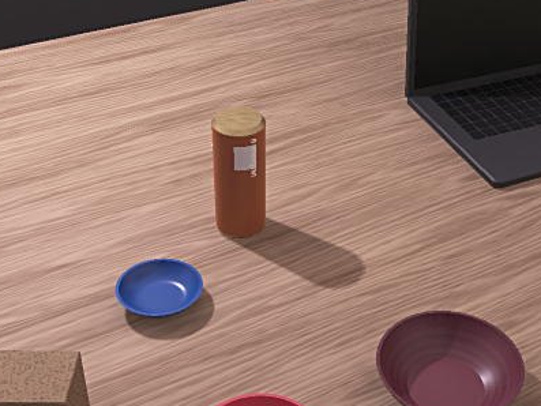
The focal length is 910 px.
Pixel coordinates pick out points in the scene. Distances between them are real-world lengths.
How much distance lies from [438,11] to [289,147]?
0.260 m

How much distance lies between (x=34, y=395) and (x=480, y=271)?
45.5 centimetres

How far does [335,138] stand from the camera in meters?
1.131

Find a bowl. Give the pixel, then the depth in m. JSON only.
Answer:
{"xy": [158, 288], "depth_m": 0.906}

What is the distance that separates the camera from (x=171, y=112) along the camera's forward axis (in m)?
1.175

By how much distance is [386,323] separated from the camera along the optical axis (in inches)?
34.24

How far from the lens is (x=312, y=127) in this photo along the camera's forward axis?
3.774 feet

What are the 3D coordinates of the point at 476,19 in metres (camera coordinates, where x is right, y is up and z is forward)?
(0.267, 0.239, 1.174)

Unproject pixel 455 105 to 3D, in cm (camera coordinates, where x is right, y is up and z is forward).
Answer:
(24.0, 12.7, 117.2)

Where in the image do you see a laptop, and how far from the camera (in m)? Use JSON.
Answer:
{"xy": [523, 55], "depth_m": 1.233}

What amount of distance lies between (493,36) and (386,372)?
0.586 m

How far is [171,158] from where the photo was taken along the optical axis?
3.583 feet

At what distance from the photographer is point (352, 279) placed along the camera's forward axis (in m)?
0.920

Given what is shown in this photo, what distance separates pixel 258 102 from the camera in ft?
3.925

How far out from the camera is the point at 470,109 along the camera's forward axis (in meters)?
1.165

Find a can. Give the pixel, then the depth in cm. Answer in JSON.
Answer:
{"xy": [239, 170], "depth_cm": 91.7}
